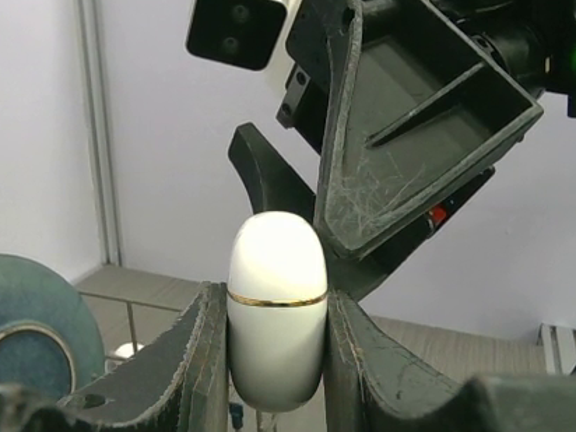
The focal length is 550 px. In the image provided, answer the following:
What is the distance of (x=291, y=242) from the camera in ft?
0.391

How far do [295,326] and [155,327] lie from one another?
682 millimetres

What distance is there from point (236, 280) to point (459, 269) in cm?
71.5

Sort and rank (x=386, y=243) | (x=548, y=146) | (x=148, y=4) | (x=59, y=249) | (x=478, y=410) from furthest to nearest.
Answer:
(x=59, y=249) > (x=148, y=4) > (x=548, y=146) > (x=386, y=243) > (x=478, y=410)

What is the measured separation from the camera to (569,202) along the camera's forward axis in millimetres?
707

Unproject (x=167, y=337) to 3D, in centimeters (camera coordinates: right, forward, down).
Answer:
(-2.2, 10.1, 2.2)

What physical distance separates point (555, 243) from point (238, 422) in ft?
1.572

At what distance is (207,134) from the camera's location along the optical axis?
861 mm

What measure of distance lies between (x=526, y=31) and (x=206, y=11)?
15.3cm

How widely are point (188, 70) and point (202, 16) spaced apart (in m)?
0.618

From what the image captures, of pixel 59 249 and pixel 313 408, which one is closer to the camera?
pixel 313 408

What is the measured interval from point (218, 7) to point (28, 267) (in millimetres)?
311

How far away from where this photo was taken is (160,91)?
34.17 inches

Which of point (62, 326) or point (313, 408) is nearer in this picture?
point (62, 326)

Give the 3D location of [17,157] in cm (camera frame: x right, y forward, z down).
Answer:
(-38.8, 78.6, -8.4)

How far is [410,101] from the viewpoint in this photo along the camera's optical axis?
17.4 centimetres

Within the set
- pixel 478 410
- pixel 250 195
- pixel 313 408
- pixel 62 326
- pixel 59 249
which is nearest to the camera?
pixel 478 410

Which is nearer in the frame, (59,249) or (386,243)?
(386,243)

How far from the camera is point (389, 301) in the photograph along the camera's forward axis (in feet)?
2.740

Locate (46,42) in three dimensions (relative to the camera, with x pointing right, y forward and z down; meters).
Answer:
(-0.354, 0.808, -0.254)

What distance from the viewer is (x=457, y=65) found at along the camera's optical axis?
17.6 cm

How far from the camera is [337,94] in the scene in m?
0.164

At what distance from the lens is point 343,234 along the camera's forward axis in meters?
0.137
